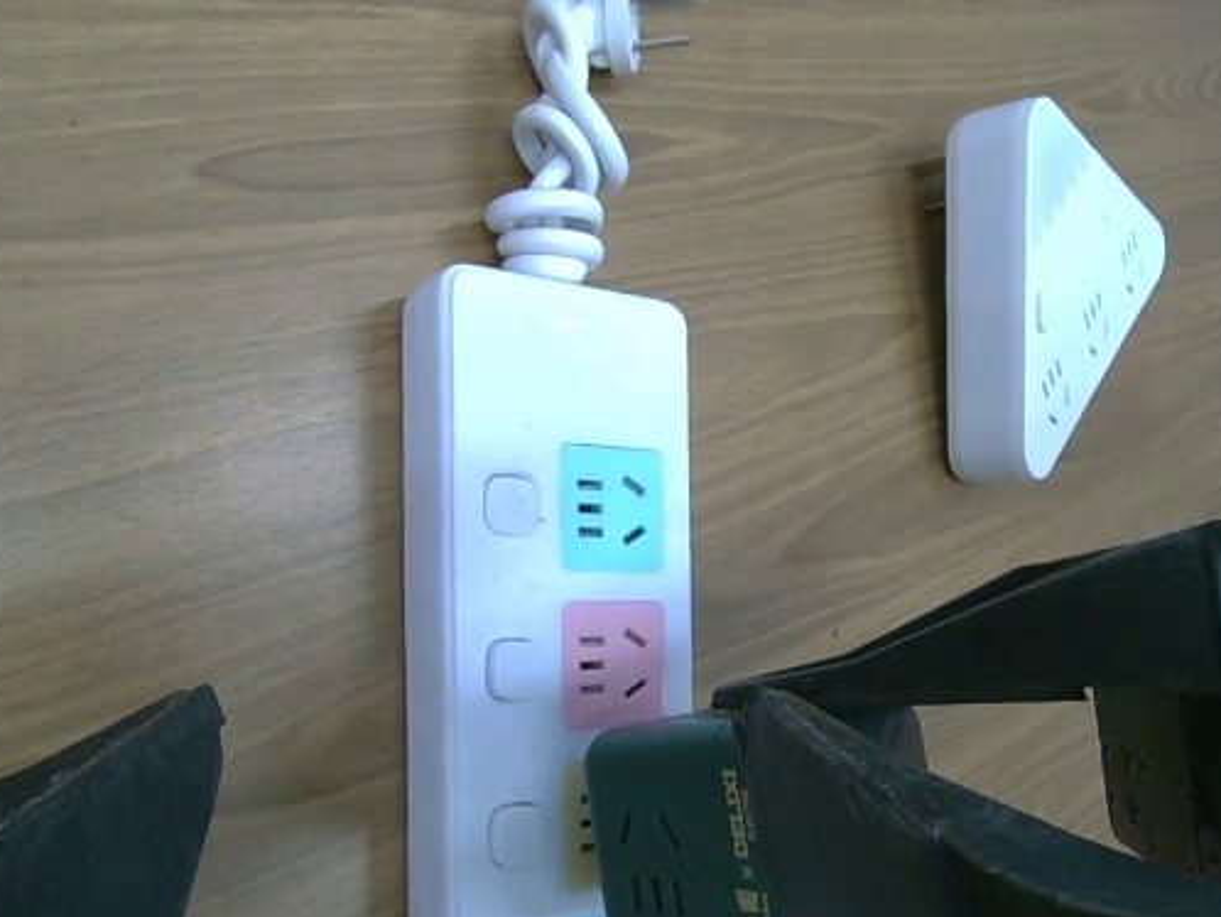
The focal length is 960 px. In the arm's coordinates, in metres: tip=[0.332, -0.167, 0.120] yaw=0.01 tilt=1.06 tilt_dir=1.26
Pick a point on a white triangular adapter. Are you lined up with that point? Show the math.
White triangular adapter: pixel (1048, 283)
Where the gripper would land, going straight down: (289, 699)
Gap right in the picture ~ 0.264 m
Gap up in the picture ~ 0.147 m
Picture right, in the arm's axes = (cos(yaw), sin(yaw)) = (cos(0.01), sin(0.01)) = (1.000, 0.010)
Picture up, in the arm's axes = (-sin(yaw), cos(yaw)) = (-0.010, 1.000)
Move = gap right * picture right + gap up * picture up = 0.264 * (1.000, 0.010) + 0.147 * (-0.010, 1.000) = (0.263, 0.150) m
Goal = tip + move = (0.332, -0.167) + (0.263, 0.150) = (0.595, -0.017) m
Length of the move = sqrt(0.263**2 + 0.150**2) = 0.303 m
Lined up (within 0.02 m)? 0.303 >= 0.02, so no
